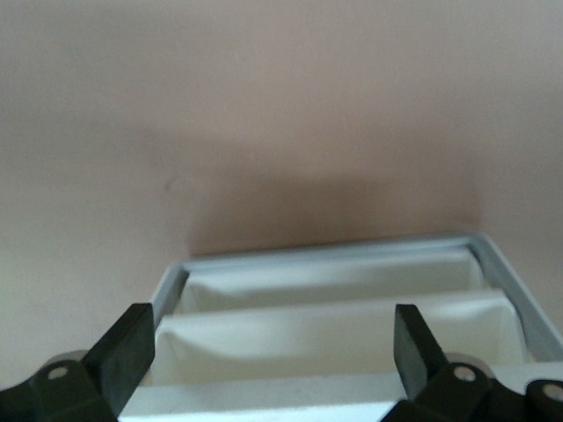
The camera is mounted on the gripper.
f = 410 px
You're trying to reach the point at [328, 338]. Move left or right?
right
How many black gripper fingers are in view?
Two
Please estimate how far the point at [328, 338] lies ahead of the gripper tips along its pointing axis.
125 mm
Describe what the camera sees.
Two black gripper fingers reach in from the bottom corners over a white container with a grey rim. The container has a divider across its inside, and no objects can be seen in the parts in view. Behind it is a plain, pinkish-beige surface with a soft shadow on it.
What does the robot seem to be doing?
Possibly reaching toward a white container
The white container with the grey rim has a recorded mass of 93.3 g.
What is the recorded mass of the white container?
93.3 g
